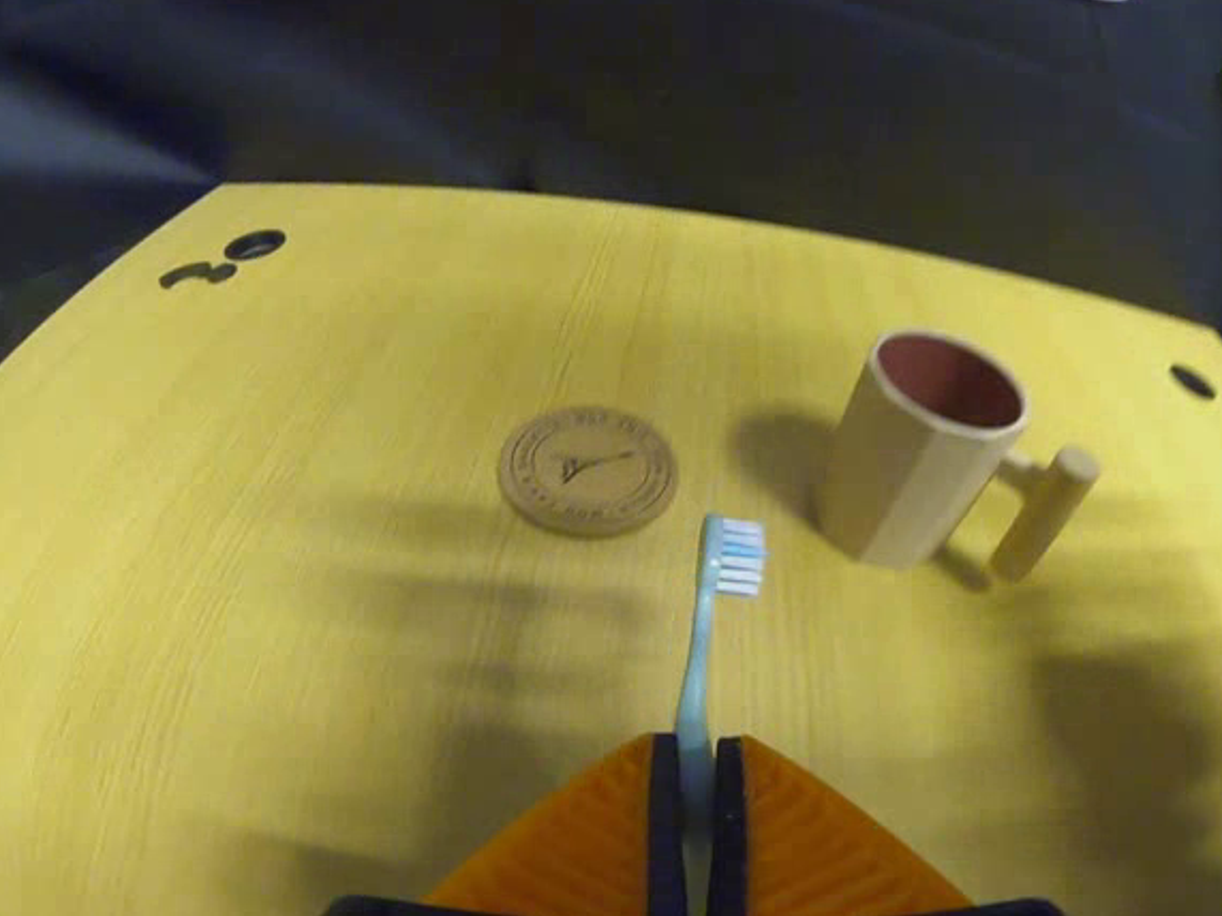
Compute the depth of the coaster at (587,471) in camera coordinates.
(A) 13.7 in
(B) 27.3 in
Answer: (A) 13.7 in
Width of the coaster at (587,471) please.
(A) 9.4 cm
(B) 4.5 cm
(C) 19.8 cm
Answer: (A) 9.4 cm
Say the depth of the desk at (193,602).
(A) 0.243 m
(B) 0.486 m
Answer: (A) 0.243 m
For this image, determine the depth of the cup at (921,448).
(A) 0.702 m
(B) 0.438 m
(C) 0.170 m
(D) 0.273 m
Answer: (D) 0.273 m
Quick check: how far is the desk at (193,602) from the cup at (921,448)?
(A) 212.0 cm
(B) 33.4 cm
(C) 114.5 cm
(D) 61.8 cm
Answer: (B) 33.4 cm
